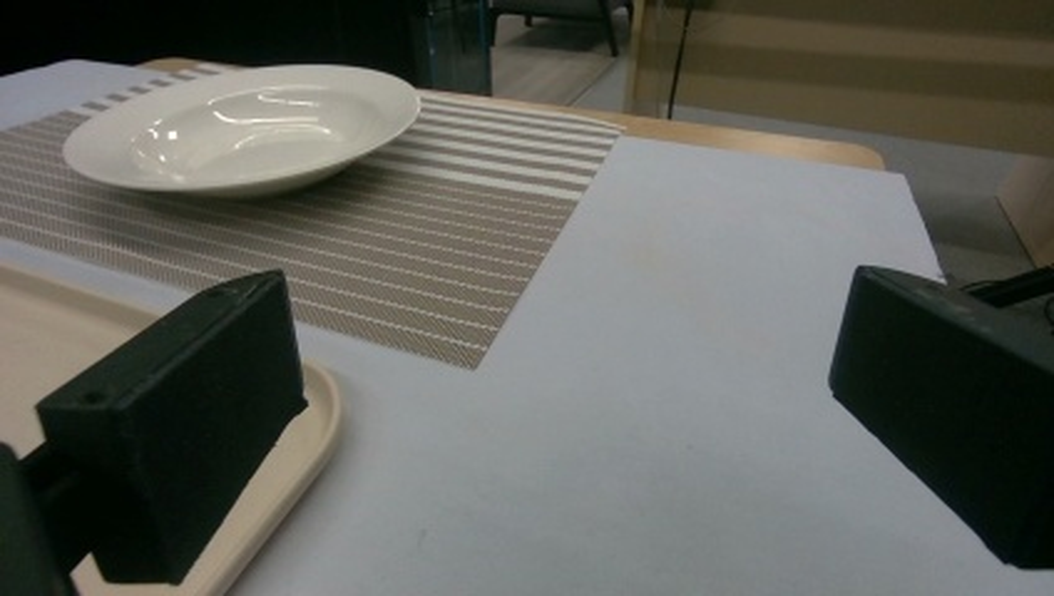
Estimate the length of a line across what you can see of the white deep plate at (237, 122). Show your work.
True size ≈ 20.4 cm
Edges: (62, 148), (416, 118)
Apparent size = √((416 - 62)² + (148 - 118)²) = 355 px
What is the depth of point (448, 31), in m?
1.67
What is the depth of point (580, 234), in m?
0.30
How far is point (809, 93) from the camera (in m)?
1.32
